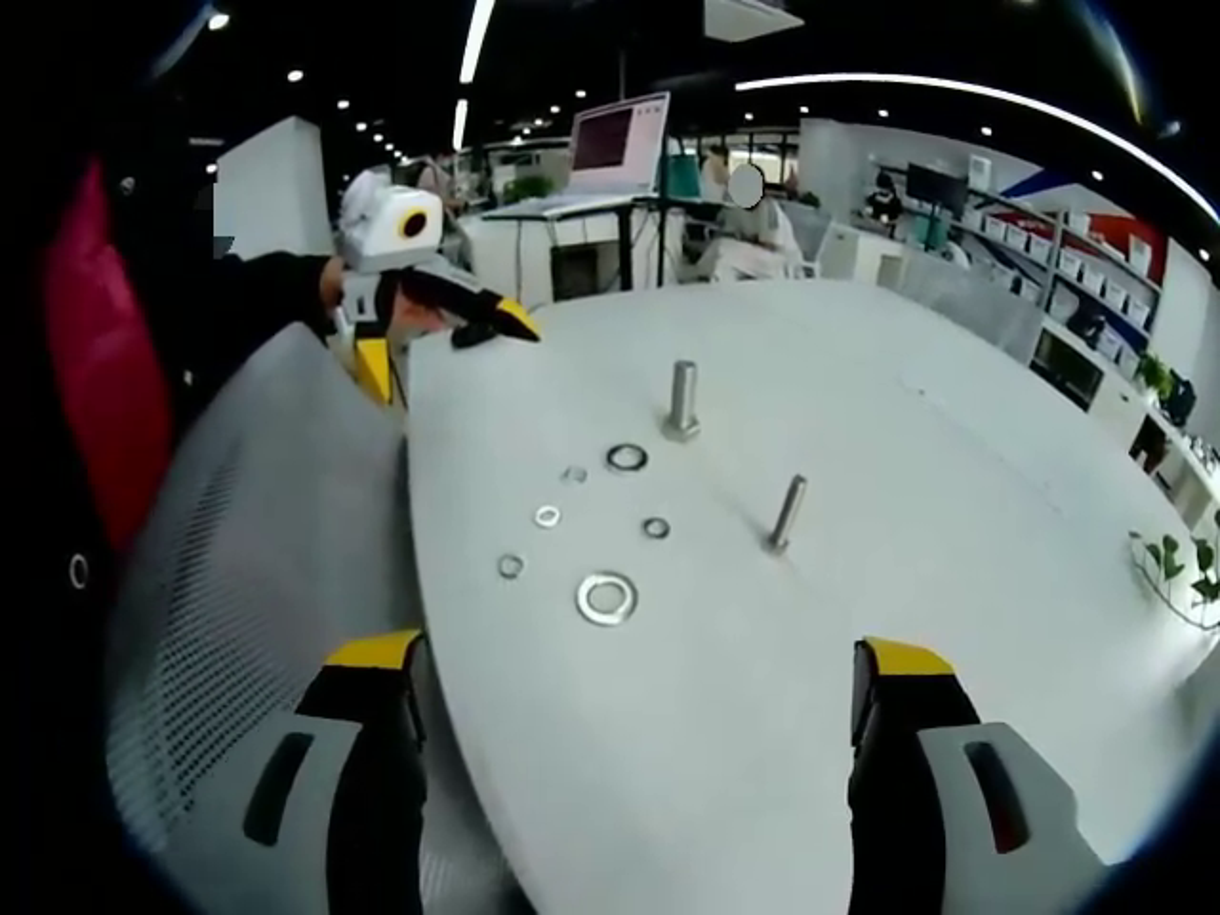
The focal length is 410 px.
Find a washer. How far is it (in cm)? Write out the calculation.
Position in the image: (603, 580)
Opposite edges: (576, 599), (635, 599)
Apparent size = 635 - 576 = 59 px
Actual size ≈ 3.4 cm
Depth = focal length · actual size / apparent size = 410 · 3.4 / 59 = 23.6 cm
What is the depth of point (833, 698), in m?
0.17
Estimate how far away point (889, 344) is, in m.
0.55
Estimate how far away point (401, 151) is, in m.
2.63
